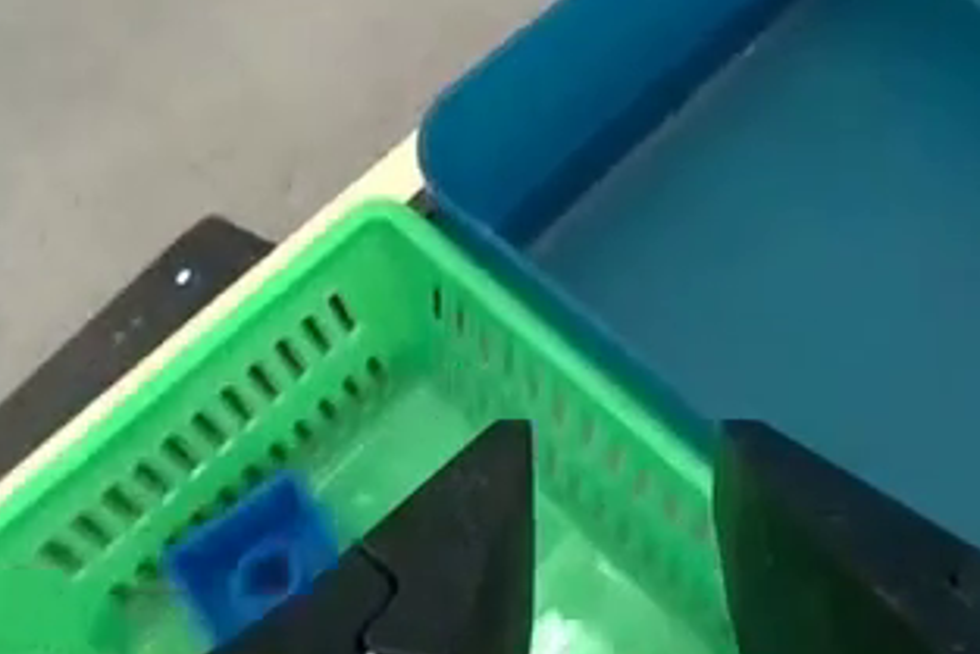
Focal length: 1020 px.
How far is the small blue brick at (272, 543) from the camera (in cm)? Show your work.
Real size: about 3.1 cm
Endpoints: (185, 603), (320, 511)
Size in pixels = sqrt((320 - 185)^2 + (603 - 511)^2) = 163 px
Depth = focal length * real size / size in pixels = 1020 * 3.1 / 163 = 19.4 cm
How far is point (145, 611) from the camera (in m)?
0.211
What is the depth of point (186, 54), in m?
1.447
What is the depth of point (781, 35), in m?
0.289
